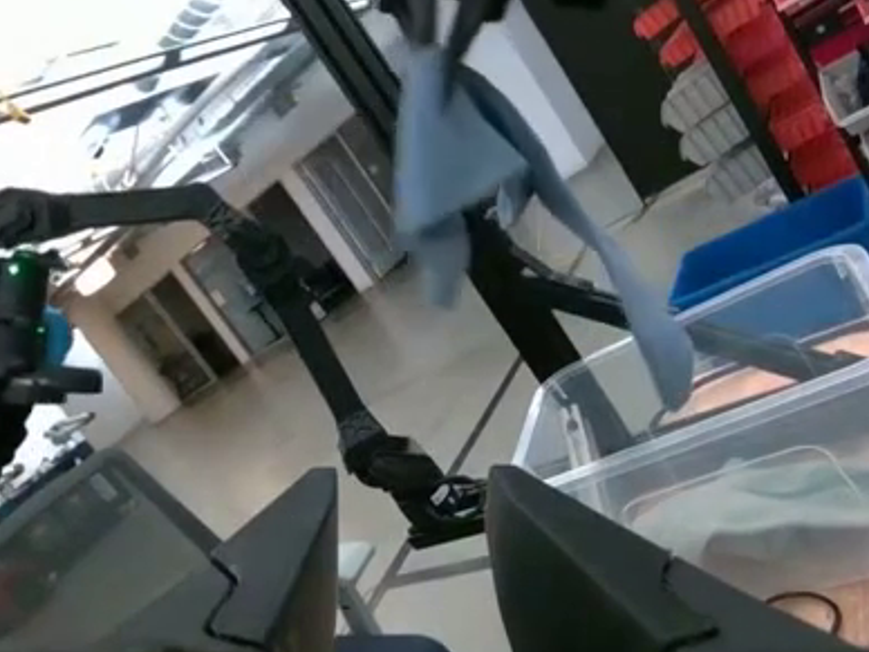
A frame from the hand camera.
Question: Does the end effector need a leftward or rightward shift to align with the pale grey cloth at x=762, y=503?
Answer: right

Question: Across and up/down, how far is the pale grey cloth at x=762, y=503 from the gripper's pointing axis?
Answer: right 25.4 cm; down 17.8 cm

